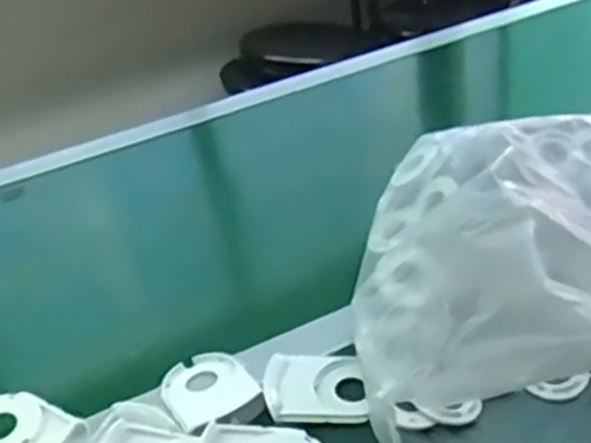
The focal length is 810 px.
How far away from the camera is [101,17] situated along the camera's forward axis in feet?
7.455

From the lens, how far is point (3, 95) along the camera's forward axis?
2.287 metres

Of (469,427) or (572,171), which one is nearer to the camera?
(469,427)

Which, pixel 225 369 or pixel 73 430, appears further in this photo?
pixel 225 369

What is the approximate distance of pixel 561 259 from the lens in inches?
20.06

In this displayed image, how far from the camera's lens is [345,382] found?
560 mm

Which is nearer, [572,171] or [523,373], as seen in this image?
[523,373]

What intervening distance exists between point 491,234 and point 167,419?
0.246 meters

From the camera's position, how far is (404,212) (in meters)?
0.610

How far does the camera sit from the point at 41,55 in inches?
89.61

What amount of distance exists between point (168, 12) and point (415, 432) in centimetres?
195.5

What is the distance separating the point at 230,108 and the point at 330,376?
1.626m

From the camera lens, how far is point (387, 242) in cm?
58.2

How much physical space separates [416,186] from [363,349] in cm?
14.4

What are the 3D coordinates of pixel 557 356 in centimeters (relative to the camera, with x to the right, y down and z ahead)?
(14.6, 7.5, 44.5)

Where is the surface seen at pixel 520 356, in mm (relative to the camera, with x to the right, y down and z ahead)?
(130, 78, 462)

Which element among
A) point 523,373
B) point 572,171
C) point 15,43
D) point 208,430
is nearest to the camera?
point 523,373

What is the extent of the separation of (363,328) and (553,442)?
137 millimetres

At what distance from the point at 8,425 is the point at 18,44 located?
1.885 metres

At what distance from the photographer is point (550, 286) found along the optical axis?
18.00 inches

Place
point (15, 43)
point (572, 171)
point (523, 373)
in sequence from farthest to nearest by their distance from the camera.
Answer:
1. point (15, 43)
2. point (572, 171)
3. point (523, 373)

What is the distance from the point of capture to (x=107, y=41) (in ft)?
7.581

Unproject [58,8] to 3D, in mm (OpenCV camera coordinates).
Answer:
(-636, -572, 2229)
